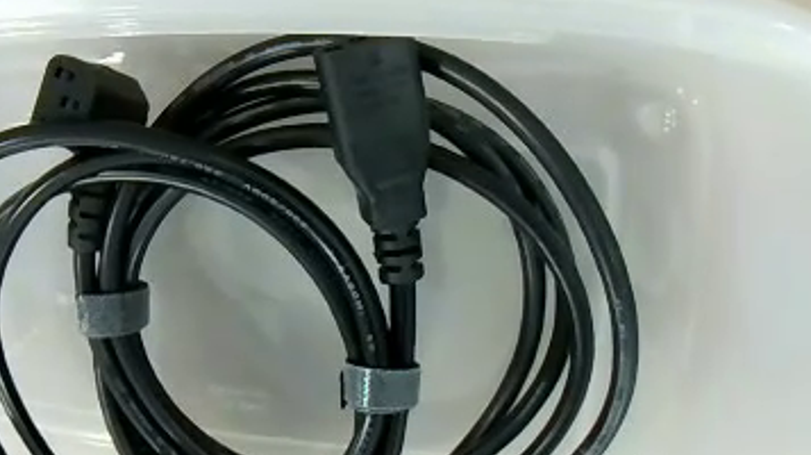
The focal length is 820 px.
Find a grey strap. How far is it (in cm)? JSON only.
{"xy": [371, 387], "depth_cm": 20.3}
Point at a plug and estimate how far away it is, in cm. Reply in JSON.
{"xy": [371, 78], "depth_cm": 18.0}
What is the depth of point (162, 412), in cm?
24.3
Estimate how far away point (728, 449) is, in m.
0.257
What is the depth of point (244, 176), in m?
0.196
